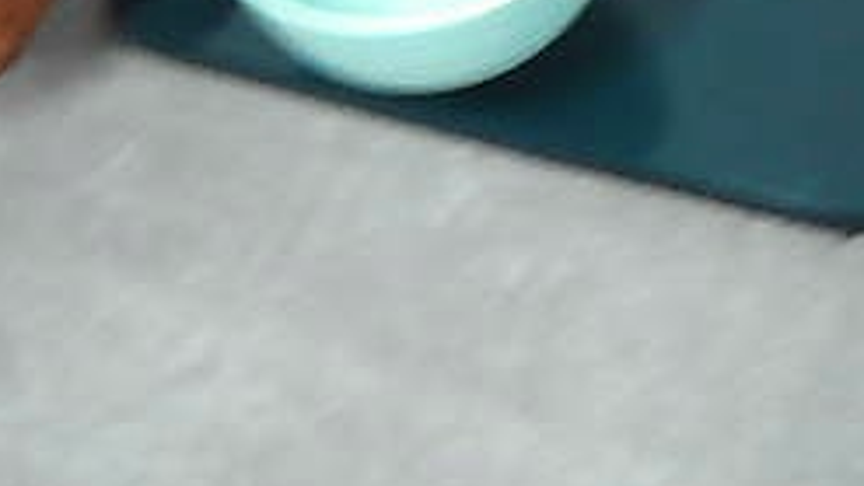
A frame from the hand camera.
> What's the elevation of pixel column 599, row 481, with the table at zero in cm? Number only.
0
